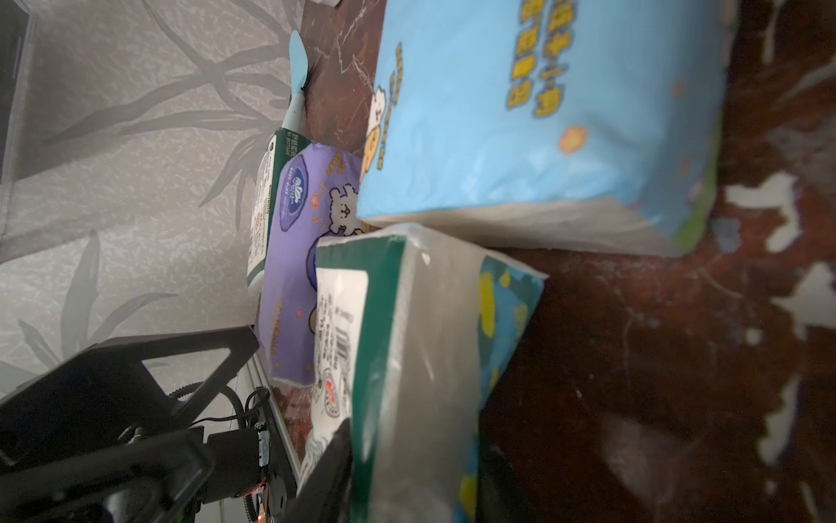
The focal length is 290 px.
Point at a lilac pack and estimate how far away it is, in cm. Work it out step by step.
Location: (315, 213)
Opposite edges: (292, 383), (330, 147)
Span in pixels = √((330 - 292)² + (383 - 147)²) = 239 px
True span ≈ 13.1 cm
Distance = focal length × true span / span in pixels = 290 × 13.1 / 239 = 15.9 cm
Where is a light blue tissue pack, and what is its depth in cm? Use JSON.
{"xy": [547, 110], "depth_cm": 5.2}
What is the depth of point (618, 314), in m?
0.090
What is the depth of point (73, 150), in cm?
44.9
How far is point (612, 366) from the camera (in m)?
0.090
